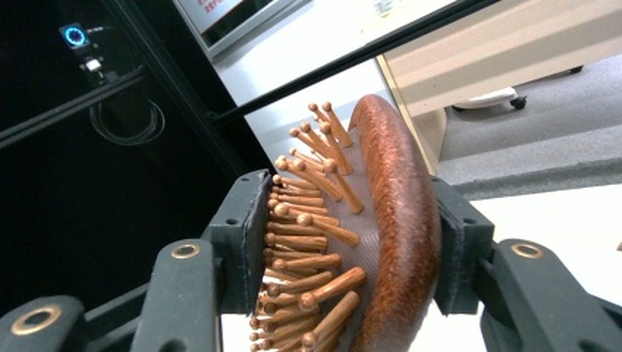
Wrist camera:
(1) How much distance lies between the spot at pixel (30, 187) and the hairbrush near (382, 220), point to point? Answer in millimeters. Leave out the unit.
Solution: 1366
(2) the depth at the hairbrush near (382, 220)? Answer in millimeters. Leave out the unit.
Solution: 73
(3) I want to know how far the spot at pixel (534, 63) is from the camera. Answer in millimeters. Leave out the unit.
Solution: 1068
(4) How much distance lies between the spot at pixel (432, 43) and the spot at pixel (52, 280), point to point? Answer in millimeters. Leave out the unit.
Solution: 1561
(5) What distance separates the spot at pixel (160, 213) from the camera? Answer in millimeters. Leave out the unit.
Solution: 1352
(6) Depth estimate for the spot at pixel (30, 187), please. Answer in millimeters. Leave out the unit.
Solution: 1054
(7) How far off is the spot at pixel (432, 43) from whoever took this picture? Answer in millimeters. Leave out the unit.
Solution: 1141
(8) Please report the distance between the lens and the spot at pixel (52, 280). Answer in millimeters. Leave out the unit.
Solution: 1078
